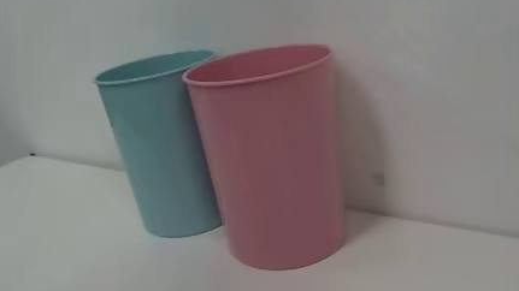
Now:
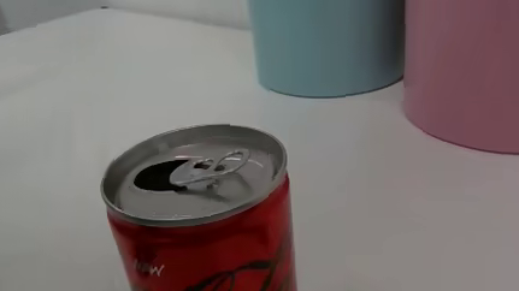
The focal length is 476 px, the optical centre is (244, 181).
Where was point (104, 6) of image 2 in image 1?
[31, 153]
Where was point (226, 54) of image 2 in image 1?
[124, 199]
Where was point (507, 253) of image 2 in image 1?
out of view
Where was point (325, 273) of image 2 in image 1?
out of view
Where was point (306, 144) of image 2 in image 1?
[165, 275]
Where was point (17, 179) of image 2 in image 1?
out of view
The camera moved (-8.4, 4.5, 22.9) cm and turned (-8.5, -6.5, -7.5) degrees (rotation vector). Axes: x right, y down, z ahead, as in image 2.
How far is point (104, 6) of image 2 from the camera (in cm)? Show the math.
Same point in image 1: (31, 153)
Lens distortion: small
Corrected for the turn = (31, 153) rotated by (8.5, 6.5, 7.5) degrees = (99, 60)
Shift in y = 60 - 6 = 54 px
Pixels from centre = 60 - 181 = -121 px
Depth = (focal length · move down - pixels from centre · move ahead) / shift = (476 · 4.5 - (-121) · 22.9) / 54 = (2142 - (-2770.9)) / 54 = 4912.9 / 54 = 91.0 cm
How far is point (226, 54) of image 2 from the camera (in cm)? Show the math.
Same point in image 1: (124, 199)
Lens distortion: small
Corrected for the turn = (124, 199) rotated by (8.5, 6.5, 7.5) degrees = (183, 117)
Shift in y = 117 - 54 = 63 px
Pixels from centre = 117 - 181 = -64 px
Depth = (focal length · move down - pixels from centre · move ahead) / shift = (476 · 4.5 - (-64) · 22.9) / 63 = (2142 - (-1465.6)) / 63 = 3607.6 / 63 = 57.3 cm
